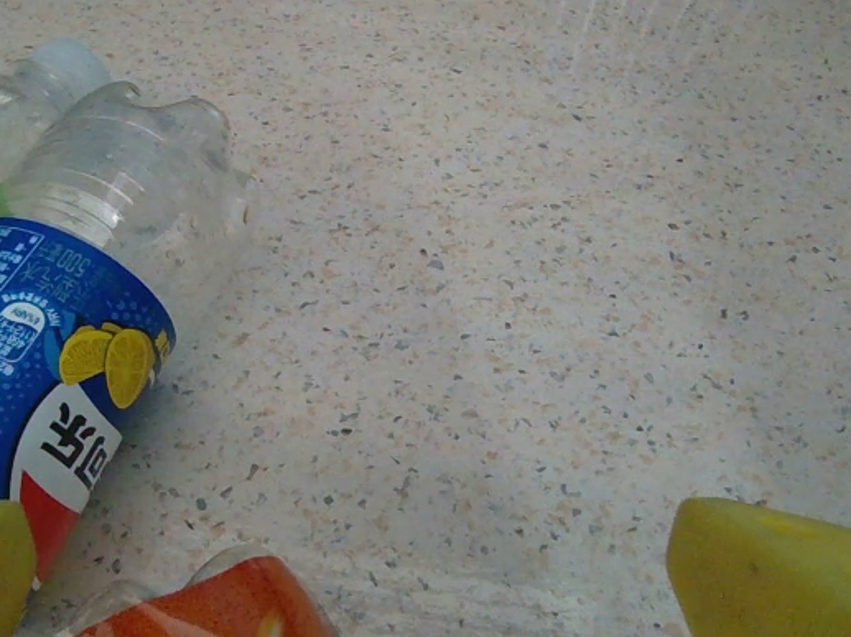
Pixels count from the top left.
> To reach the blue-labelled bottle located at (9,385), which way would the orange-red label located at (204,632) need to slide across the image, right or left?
left
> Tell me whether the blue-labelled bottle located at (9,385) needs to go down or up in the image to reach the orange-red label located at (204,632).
down
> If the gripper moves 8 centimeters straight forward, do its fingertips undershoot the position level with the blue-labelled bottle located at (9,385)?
no
